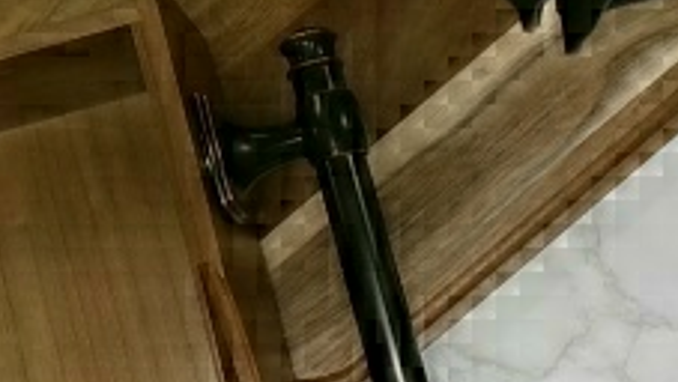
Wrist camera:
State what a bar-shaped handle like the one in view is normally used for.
It is normally gripped to pull something open or closed, such as a drawer or door.
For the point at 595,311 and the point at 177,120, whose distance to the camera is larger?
point at 595,311
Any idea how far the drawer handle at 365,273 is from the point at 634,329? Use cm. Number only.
15.1
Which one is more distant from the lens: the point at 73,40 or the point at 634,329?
point at 634,329
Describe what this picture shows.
A dark, glossy bar with a ringed end cap is mounted by a short post to a wooden surface, with more wood and a white marble-patterned surface around it.
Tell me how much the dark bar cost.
Can't tell from the photo.
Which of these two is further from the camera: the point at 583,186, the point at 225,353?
point at 583,186
